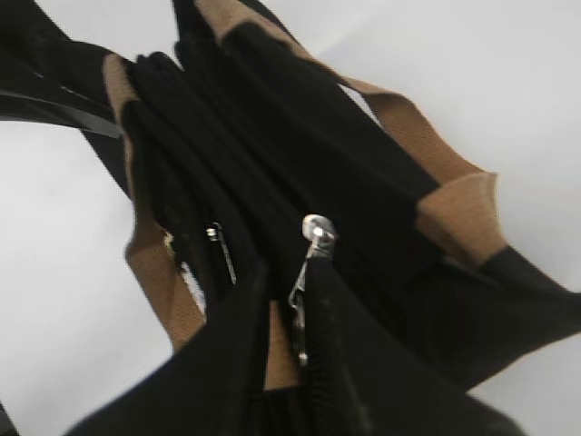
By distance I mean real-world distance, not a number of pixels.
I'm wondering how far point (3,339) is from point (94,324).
7.9 cm
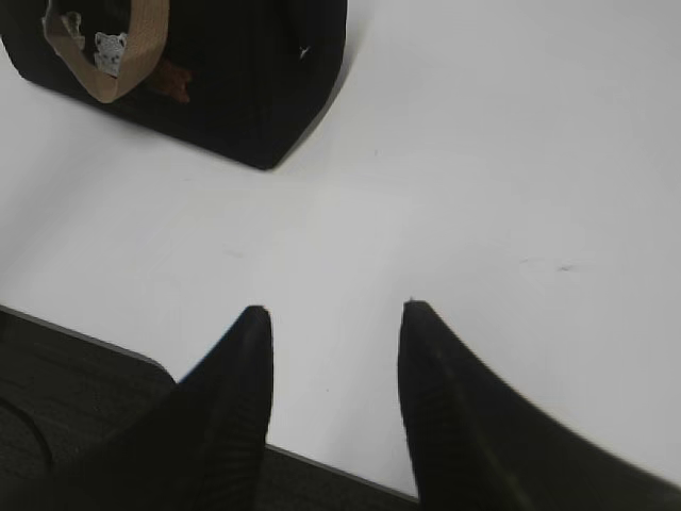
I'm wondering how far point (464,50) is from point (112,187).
33.2 cm
